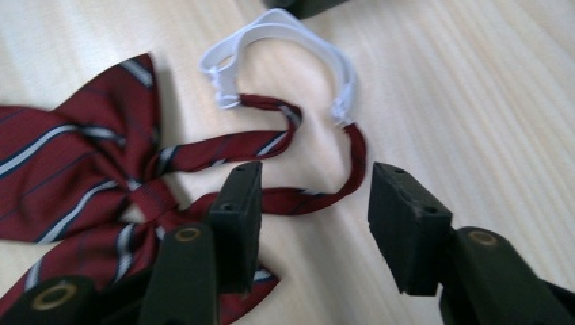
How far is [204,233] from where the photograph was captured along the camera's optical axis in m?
0.069

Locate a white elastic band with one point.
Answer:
(285,26)

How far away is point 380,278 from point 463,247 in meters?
0.086

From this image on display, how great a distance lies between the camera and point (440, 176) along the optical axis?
0.143 m

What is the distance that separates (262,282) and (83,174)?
0.093m

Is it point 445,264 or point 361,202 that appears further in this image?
point 361,202

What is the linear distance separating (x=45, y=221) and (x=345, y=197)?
0.446 ft

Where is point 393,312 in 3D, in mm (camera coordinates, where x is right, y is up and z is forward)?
(51, -71, 139)

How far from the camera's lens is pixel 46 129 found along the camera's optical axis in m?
0.131

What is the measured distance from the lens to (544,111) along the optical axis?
5.75 inches

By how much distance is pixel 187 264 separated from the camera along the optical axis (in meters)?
0.059

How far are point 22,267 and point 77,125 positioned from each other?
7.2cm

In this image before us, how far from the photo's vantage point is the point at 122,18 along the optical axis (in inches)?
5.74

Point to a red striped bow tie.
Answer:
(75, 163)

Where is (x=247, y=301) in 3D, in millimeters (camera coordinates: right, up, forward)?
(-17, -60, 128)

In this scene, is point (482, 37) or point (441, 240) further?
point (482, 37)

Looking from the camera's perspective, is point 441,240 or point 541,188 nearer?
point 441,240

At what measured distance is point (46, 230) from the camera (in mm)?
130

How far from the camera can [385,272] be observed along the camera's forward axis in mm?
140
